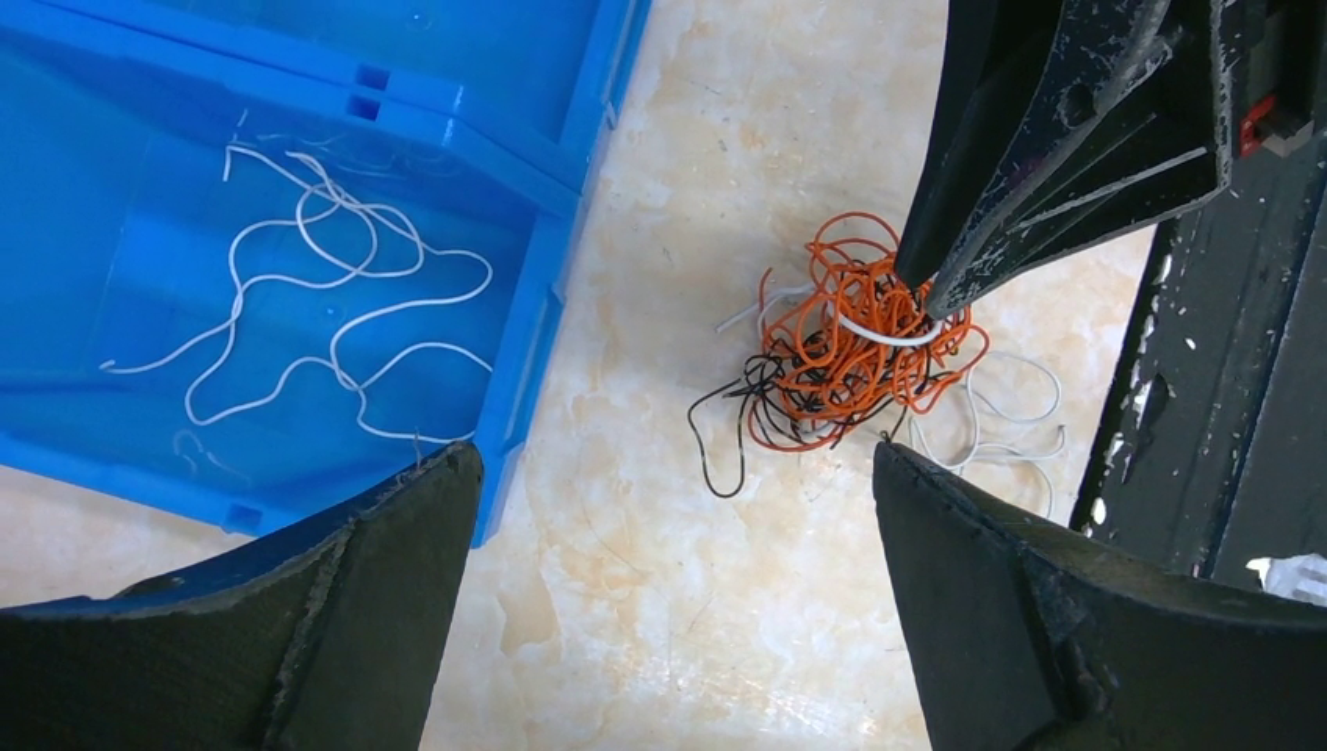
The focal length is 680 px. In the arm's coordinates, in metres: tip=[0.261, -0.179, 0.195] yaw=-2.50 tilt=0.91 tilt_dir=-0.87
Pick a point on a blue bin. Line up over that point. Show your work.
Blue bin: pixel (125, 290)
Spot straight below the gripper: (700, 431)
Error right in the picture: about -0.283 m
Error up in the picture: about 0.068 m
Picture right, in the arm's axes = (cos(yaw), sin(yaw)) = (cos(-2.50), sin(-2.50)) = (-0.801, -0.598)
Picture up, in the arm's axes = (-sin(yaw), cos(yaw)) = (0.598, -0.801)
Move = error right * picture right + error up * picture up = -0.283 * (-0.801, -0.598) + 0.068 * (0.598, -0.801) = (0.267, 0.115) m
Goal = tip + move = (0.261, -0.179) + (0.267, 0.115) = (0.528, -0.064) m
Length of the move = sqrt(0.267^2 + 0.115^2) = 0.291 m
Lined up before moving (within 0.02 m)? 0.291 >= 0.02, so no
